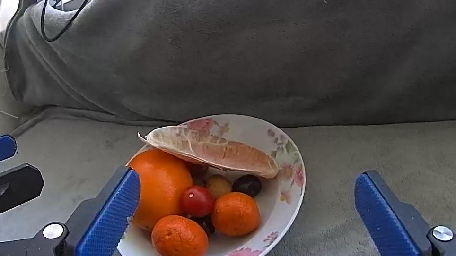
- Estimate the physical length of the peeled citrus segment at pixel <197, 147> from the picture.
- It measures roughly 10.8 cm.
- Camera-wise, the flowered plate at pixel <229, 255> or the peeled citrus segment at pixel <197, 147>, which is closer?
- Looks like the flowered plate.
